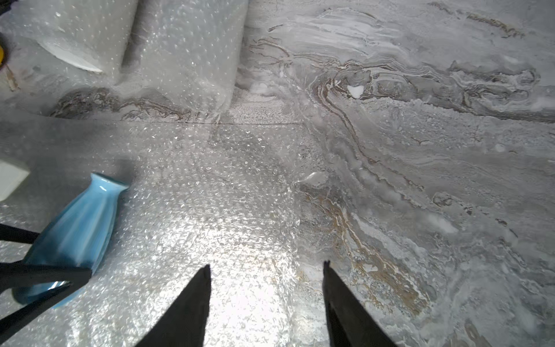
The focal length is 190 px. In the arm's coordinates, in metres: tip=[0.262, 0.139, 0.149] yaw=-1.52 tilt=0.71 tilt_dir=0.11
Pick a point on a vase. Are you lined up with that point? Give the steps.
Vase: at (72, 242)
Where the gripper would land if lowered vertically: (277, 246)
Offset right in the image ~ -0.210 m
Offset up in the image ~ 0.006 m
Image right, in the arm's axes = (cos(yaw), sin(yaw)) = (cos(-1.52), sin(-1.52)) = (0.051, -0.999)
Image up, in the arm's axes = (-sin(yaw), cos(yaw)) = (0.999, 0.051)
Move = offset right * image right + offset up * image up = -0.210 * (0.051, -0.999) + 0.006 * (0.999, 0.051) = (-0.005, 0.210) m
Goal = tip + move = (0.262, 0.139) + (-0.005, 0.210) = (0.257, 0.349) m
Length of the move = sqrt((-0.005)**2 + 0.210**2) = 0.210 m
Lined up (within 0.02 m)? 0.210 >= 0.02, so no
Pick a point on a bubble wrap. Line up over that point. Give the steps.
Bubble wrap: at (191, 30)
Where the gripper would land if lowered vertically: (277, 246)
Offset right in the image ~ -0.085 m
Offset up in the image ~ 0.204 m
Image right, in the arm's axes = (cos(yaw), sin(yaw)) = (cos(-1.52), sin(-1.52)) = (0.051, -0.999)
Image up, in the arm's axes = (-sin(yaw), cos(yaw)) = (0.999, 0.051)
Move = offset right * image right + offset up * image up = -0.085 * (0.051, -0.999) + 0.204 * (0.999, 0.051) = (0.199, 0.095) m
Goal = tip + move = (0.262, 0.139) + (0.199, 0.095) = (0.461, 0.234) m
Length of the move = sqrt(0.199**2 + 0.095**2) = 0.221 m
Lined up to begin with (within 0.02 m)? 0.221 >= 0.02, so no
